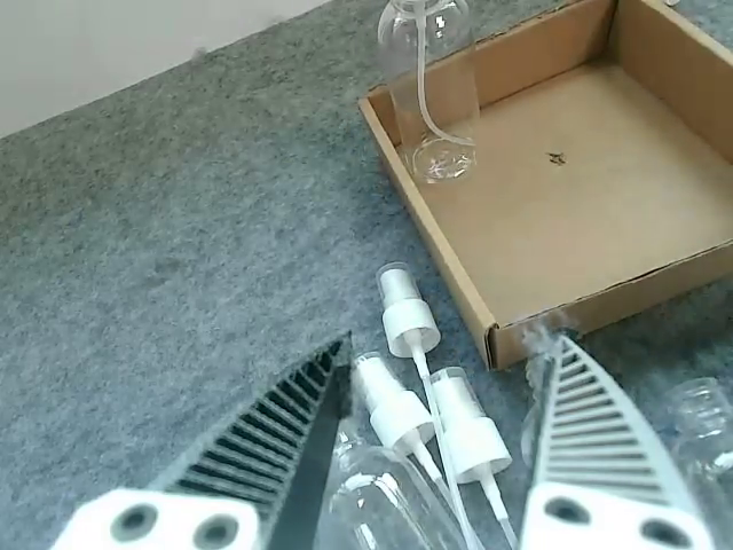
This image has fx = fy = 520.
Q1. What depth does the camera see point column 254, row 154 at? Tell me briefly.
A1. 0.333 metres or so.

Q2. What depth does the camera see point column 148, row 178 at? Tell me briefly.
A2. 0.345 metres or so.

Q3. What depth does the camera see point column 23, row 455 at? Tell me briefly.
A3. 0.257 metres or so.

Q4. What depth does the camera see point column 679, row 91 at? Tell me briefly.
A4. 0.257 metres or so.

Q5. What depth does the camera see point column 168, row 316 at? Tell me briefly.
A5. 0.280 metres or so.

Q6. What depth does the camera see point column 225, row 402 at? Tell me briefly.
A6. 0.245 metres or so.

